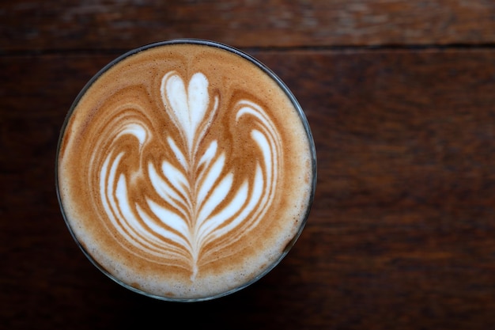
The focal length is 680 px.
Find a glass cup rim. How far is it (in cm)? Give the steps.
Pixel: (270, 76)
Endpoints: (171, 40), (218, 297)
Size in the image = sqrt((218 - 171)**2 + (297 - 40)**2) = 261 px
True size ~ 8.5 cm
Depth = focal length * true size / size in the image = 680 * 8.5 / 261 = 22.1 cm
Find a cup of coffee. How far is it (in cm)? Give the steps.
Pixel: (186, 170)
Endpoints: (162, 298), (209, 42)
Size in the image = sqrt((209 - 162)**2 + (298 - 42)**2) = 260 px
True size ~ 8.5 cm
Depth = focal length * true size / size in the image = 680 * 8.5 / 260 = 22.2 cm
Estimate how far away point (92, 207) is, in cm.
22.4
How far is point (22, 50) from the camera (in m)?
0.268
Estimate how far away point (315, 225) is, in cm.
26.1
